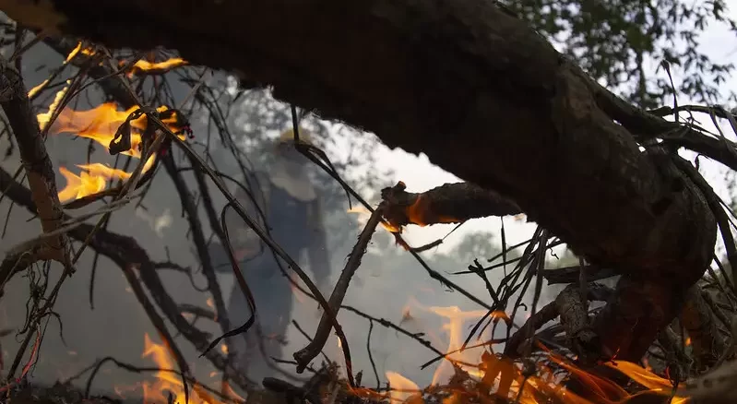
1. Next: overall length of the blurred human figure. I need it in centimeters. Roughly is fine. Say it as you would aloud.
One hundred fifty-five centimetres
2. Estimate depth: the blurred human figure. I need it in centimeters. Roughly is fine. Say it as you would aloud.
Four hundred nine centimetres
